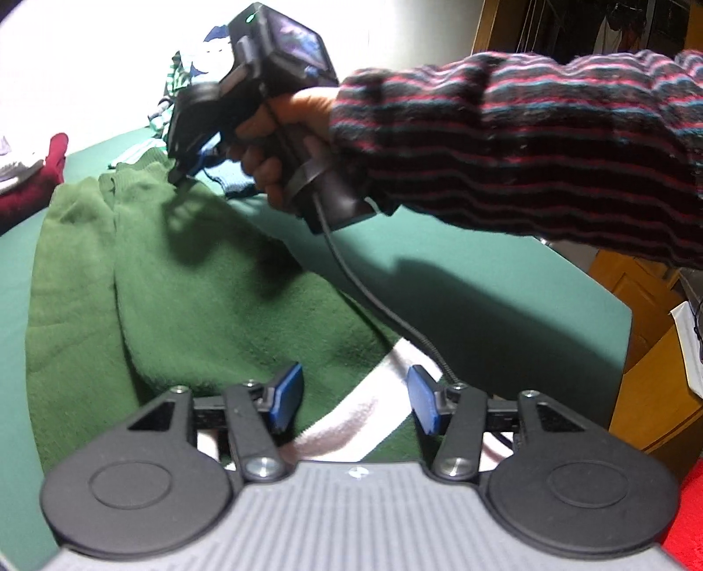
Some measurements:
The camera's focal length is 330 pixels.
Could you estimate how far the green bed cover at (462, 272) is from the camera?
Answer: 265 mm
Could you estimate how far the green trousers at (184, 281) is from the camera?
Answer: 188 mm
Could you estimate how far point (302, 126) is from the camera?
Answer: 182 mm
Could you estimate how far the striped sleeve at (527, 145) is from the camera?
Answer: 129 mm
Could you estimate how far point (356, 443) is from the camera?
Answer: 137 mm
